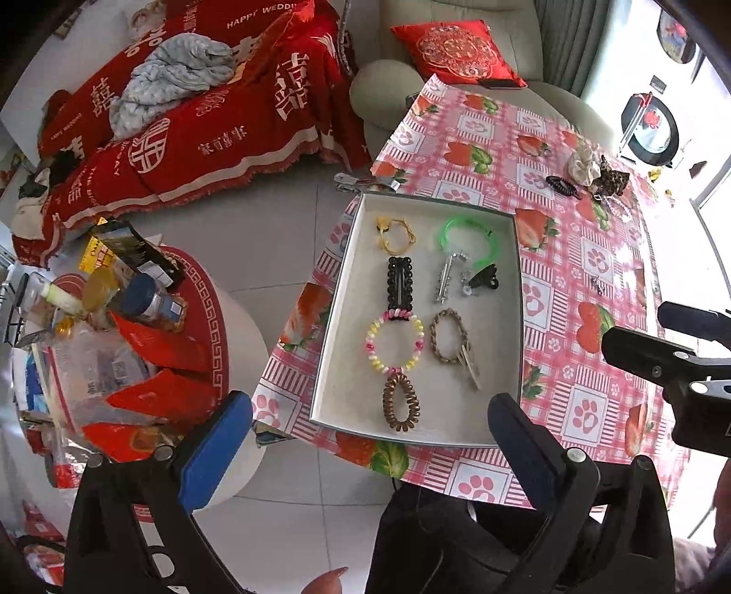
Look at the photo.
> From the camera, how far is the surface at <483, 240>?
Roughly 35.1 cm from the viewpoint.
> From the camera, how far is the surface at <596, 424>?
Roughly 26.0 cm from the viewpoint.
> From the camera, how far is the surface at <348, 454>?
Roughly 27.2 cm from the viewpoint.
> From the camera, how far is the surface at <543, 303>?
Roughly 32.2 cm from the viewpoint.
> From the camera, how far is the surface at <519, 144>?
Roughly 44.0 cm from the viewpoint.
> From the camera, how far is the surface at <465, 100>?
Roughly 49.8 cm from the viewpoint.
